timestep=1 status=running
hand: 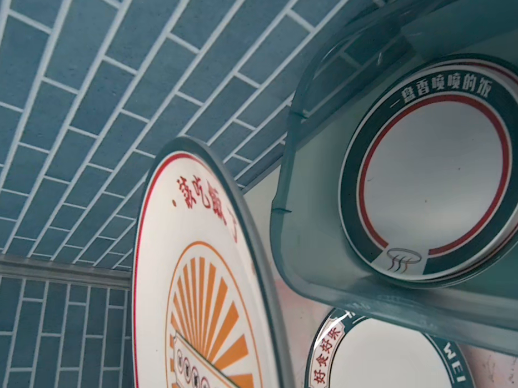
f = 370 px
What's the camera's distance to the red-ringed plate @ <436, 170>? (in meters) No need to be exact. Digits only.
0.33
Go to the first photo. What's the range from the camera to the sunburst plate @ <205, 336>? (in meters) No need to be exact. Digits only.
0.16
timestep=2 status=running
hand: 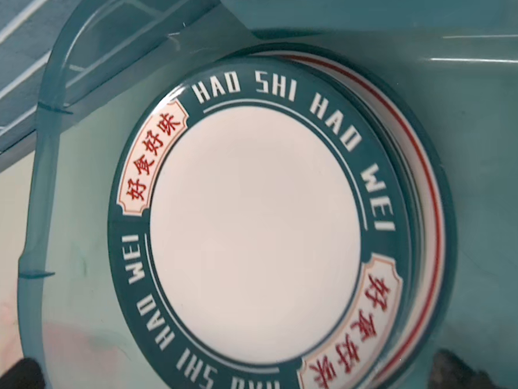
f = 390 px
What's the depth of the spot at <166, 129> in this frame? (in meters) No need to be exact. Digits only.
0.24
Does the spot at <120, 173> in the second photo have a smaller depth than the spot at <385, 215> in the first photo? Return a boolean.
True
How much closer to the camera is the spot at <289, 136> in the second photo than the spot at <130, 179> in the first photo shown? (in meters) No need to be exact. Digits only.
0.41
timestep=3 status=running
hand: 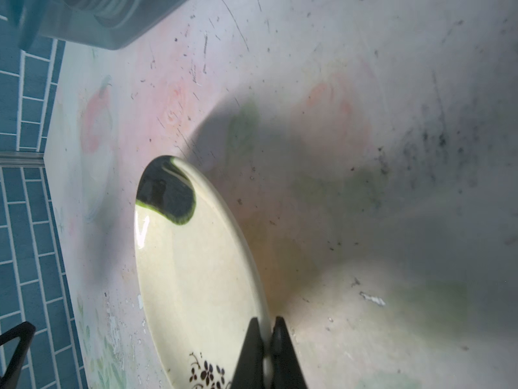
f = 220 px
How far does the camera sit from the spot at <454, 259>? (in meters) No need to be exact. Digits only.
0.09
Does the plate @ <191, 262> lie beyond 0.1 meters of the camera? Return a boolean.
True
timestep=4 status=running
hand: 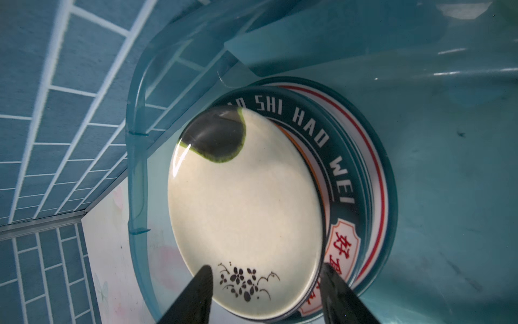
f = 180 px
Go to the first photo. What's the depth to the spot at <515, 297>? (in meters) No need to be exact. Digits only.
0.27
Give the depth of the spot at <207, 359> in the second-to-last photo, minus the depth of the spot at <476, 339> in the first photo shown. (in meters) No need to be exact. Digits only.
-0.07
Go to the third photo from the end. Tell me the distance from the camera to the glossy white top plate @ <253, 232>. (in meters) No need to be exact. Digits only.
0.23
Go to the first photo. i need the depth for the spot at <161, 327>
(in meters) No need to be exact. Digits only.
0.20
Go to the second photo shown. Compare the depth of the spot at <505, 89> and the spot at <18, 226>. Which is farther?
spot at <18, 226>
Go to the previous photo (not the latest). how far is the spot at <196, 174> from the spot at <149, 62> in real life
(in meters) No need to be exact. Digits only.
0.19
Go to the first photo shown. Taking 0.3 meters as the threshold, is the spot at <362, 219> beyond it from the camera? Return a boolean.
True
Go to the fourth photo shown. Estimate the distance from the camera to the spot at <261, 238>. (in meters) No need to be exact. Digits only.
0.14
